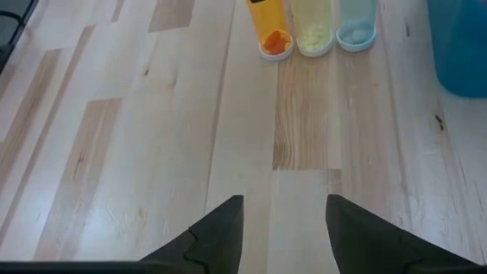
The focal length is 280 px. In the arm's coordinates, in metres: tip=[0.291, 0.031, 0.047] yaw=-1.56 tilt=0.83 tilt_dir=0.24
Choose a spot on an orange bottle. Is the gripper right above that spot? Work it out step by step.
Orange bottle: at (268, 13)
Where the gripper would land: (303, 234)
Offset right in the picture ≈ -0.010 m
Offset up in the picture ≈ 0.136 m
Picture right, in the arm's axes = (cos(yaw), sin(yaw)) = (cos(-1.56), sin(-1.56)) = (0.011, -1.000)
Picture up, in the arm's axes = (-sin(yaw), cos(yaw)) = (1.000, 0.011)
Move = offset right * picture right + offset up * picture up = -0.010 * (0.011, -1.000) + 0.136 * (1.000, 0.011) = (0.136, 0.011) m
Target = tip + move = (0.291, 0.031) + (0.136, 0.011) = (0.427, 0.042) m
Distance to move = sqrt(0.136^2 + 0.011^2) = 0.136 m
Lined up (within 0.02 m)? 0.136 >= 0.02, so no
